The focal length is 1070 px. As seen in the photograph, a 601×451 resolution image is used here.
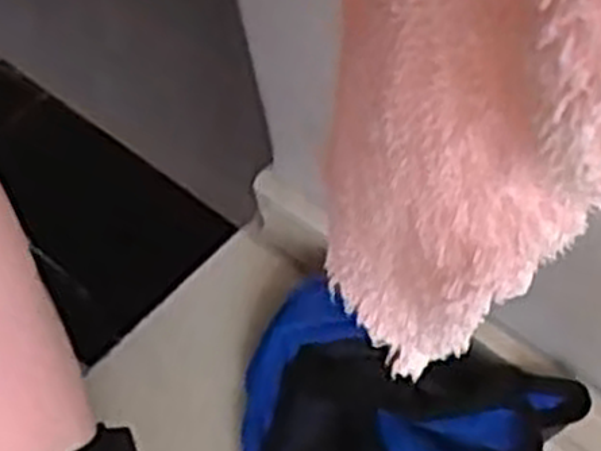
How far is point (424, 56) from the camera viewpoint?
11.4 centimetres

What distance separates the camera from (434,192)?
0.132 m

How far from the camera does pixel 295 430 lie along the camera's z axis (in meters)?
0.490

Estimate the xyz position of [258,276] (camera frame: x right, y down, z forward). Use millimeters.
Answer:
(-21, 27, 580)

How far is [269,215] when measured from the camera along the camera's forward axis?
57.1 centimetres

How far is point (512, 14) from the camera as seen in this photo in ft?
0.292

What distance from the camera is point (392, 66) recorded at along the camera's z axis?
0.125 m

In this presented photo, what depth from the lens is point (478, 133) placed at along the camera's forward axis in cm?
11.4

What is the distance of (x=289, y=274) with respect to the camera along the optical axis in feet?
1.889

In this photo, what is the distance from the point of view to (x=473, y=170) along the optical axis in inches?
4.80
